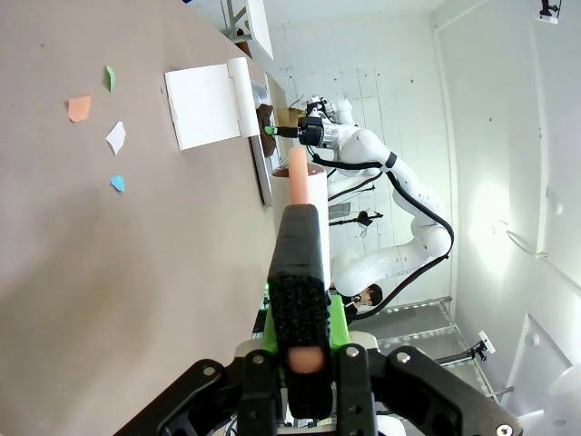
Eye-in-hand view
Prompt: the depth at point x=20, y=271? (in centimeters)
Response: 14.0

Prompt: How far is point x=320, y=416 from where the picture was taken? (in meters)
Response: 0.110

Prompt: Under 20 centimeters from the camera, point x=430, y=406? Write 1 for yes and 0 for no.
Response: 1

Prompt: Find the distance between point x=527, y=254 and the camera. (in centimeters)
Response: 227.1

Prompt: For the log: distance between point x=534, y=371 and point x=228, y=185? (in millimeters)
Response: 2957

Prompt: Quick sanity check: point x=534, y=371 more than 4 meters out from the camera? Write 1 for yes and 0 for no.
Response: 0

